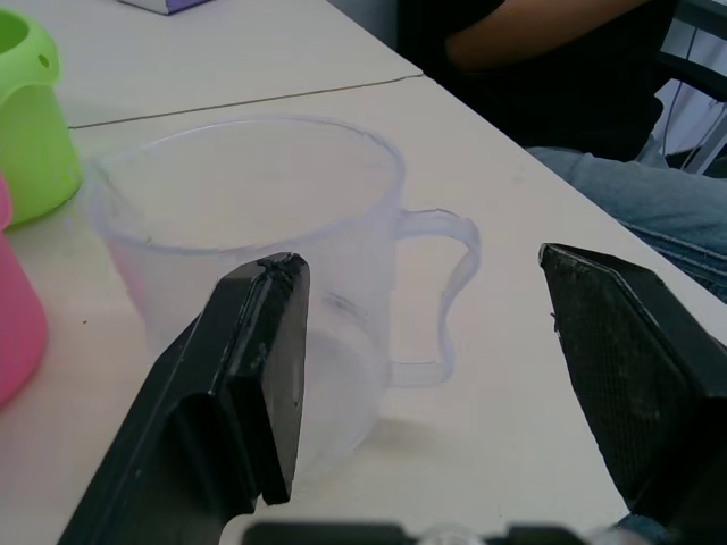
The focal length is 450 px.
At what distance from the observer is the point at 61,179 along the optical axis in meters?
0.243

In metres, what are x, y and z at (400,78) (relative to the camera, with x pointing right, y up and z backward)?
(0.036, 0.184, -0.423)

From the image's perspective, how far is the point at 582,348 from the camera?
0.267 ft

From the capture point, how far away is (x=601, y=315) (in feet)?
0.245

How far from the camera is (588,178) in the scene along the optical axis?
66.4 centimetres

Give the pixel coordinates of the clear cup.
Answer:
(244, 250)

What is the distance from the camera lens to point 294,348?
0.077 meters

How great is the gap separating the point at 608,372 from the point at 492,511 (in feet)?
0.300

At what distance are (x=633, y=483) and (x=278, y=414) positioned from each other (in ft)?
0.179

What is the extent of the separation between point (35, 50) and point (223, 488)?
0.236 m

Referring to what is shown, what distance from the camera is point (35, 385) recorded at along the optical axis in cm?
17.7

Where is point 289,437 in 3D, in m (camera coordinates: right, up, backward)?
(-0.012, -0.027, -0.071)

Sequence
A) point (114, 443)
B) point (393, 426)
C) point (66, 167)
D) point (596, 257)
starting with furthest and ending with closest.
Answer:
point (66, 167), point (393, 426), point (596, 257), point (114, 443)

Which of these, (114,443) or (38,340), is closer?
(114,443)

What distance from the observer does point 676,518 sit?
2.42 inches

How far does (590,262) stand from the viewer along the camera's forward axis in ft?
0.264

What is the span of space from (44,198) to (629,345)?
0.914 ft
